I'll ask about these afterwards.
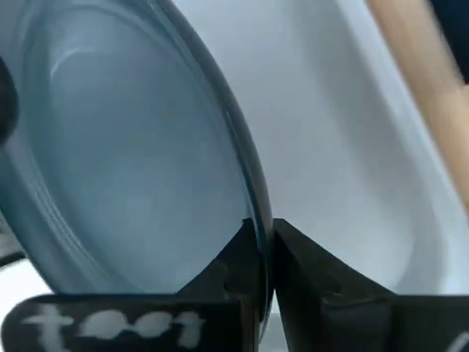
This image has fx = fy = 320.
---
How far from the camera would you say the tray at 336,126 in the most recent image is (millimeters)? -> 154 millimeters
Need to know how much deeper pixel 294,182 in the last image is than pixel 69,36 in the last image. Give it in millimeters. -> 46 millimeters
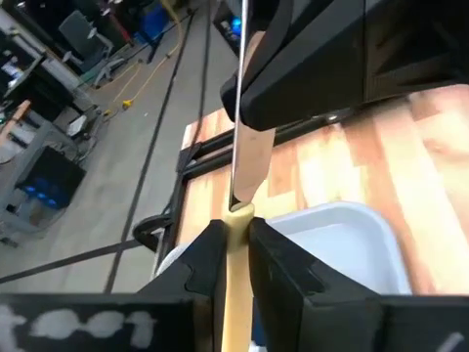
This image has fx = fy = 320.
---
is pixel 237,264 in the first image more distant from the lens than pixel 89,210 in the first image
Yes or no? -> no
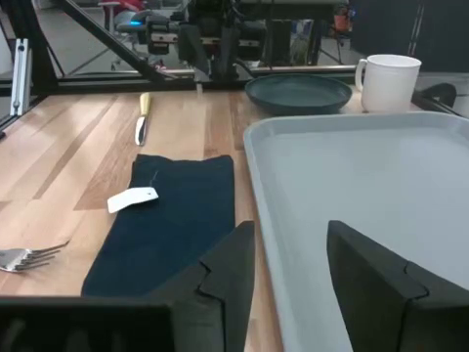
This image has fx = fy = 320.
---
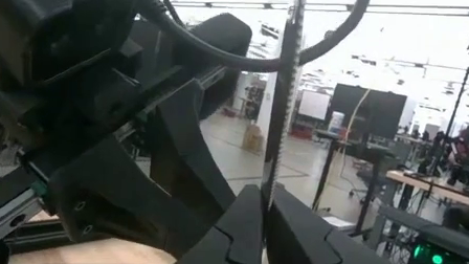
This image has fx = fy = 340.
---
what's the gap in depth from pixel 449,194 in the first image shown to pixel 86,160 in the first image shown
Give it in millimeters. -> 38 millimeters
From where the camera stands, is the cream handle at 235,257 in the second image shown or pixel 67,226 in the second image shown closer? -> the cream handle at 235,257 in the second image shown
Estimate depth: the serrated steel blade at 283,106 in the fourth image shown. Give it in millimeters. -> 97 millimeters
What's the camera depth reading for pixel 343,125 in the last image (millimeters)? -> 3350 millimeters
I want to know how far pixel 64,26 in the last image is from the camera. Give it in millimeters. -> 117 millimeters
